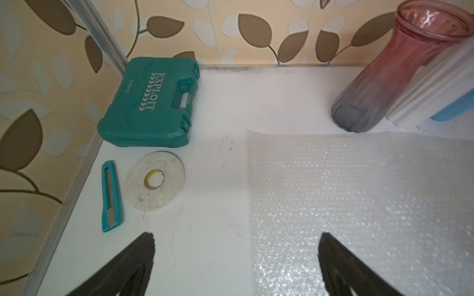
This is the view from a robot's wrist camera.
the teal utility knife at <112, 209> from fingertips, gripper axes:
left: 23.9 centimeters, down: 15.7 centimeters, forward: 17.2 centimeters
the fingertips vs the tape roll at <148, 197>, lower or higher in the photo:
lower
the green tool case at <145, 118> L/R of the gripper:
left
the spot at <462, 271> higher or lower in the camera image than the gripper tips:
lower
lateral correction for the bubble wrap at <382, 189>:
right
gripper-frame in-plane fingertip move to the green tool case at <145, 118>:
left: 20.0 centimeters, down: 2.6 centimeters
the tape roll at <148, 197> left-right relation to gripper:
left
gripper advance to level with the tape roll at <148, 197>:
19.1 centimeters
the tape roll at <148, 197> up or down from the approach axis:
down
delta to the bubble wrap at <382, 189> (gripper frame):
right: 29.8 centimeters, down: 13.6 centimeters, forward: 19.9 centimeters
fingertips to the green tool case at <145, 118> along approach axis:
29.1 centimeters
